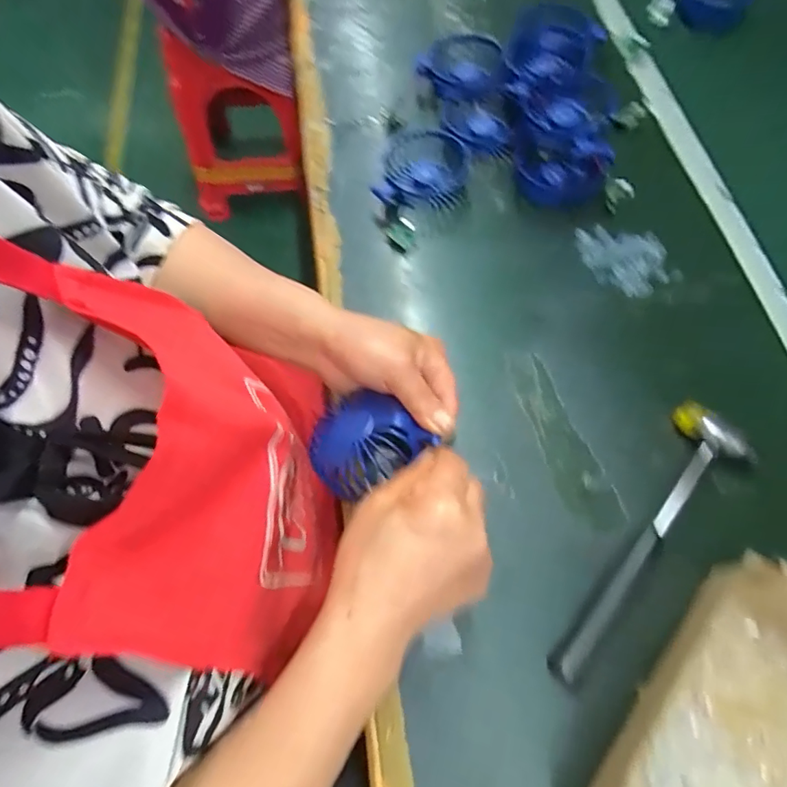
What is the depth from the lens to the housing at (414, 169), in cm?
51.0
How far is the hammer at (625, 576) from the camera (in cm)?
35.7
